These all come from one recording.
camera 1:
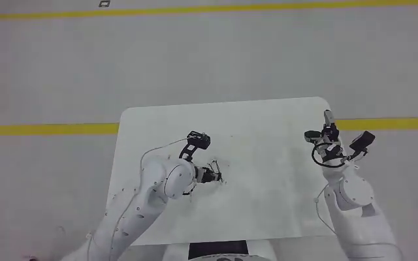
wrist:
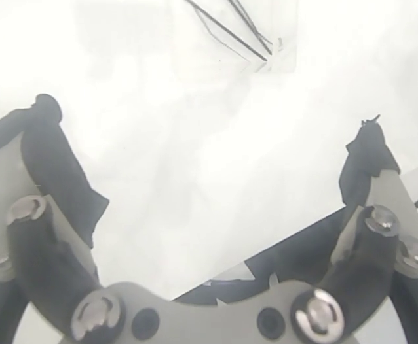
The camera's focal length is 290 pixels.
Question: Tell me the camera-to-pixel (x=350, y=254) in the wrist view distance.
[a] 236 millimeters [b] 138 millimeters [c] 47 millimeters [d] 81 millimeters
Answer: d

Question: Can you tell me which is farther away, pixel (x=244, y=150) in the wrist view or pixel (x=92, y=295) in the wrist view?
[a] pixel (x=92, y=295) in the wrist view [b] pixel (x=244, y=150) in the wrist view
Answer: b

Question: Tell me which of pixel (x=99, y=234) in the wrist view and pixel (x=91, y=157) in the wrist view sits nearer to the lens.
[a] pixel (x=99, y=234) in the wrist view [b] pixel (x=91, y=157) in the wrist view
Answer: b

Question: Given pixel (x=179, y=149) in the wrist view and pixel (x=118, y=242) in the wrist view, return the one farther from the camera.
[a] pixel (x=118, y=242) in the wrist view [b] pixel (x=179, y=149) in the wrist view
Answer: a

